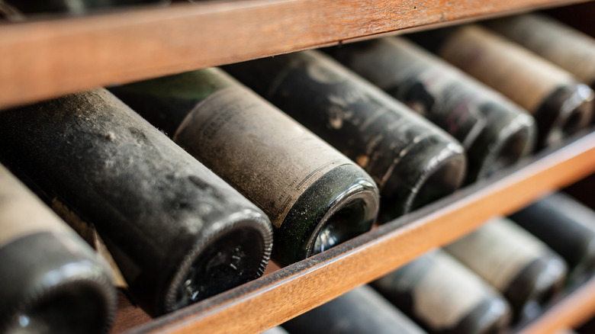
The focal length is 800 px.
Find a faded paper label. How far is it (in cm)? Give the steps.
Location: (256, 149)
Edges: (191, 113), (316, 180)
Span in pixels = sqrt((316 - 191)**2 + (180 - 113)**2) = 142 px
True span ~ 9.6 cm
Distance = focal length * true span / span in pixels = 800 * 9.6 / 142 = 54.1 cm
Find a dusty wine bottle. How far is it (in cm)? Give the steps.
Location: (262, 158)
Edges: (149, 80), (365, 231)
Span in pixels = sqrt((365 - 149)**2 + (231 - 80)**2) = 264 px
True span ~ 17.9 cm
Distance = focal length * true span / span in pixels = 800 * 17.9 / 264 = 54.2 cm
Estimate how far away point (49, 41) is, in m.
0.39
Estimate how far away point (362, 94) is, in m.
0.63
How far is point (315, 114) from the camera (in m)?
0.62
